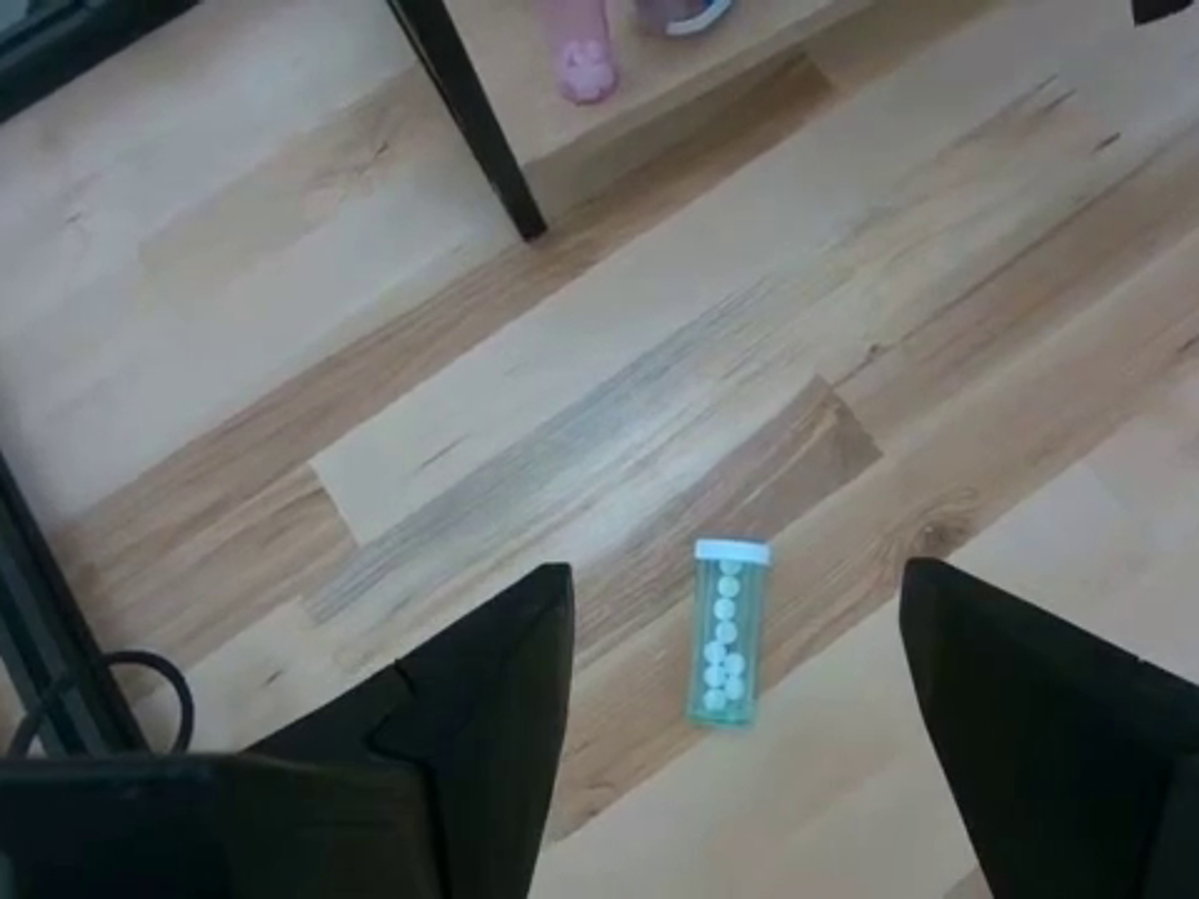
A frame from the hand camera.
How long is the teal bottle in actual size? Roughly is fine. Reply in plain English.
The overall length of the teal bottle works out to 0.07 m.
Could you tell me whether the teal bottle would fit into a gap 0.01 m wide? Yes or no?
No
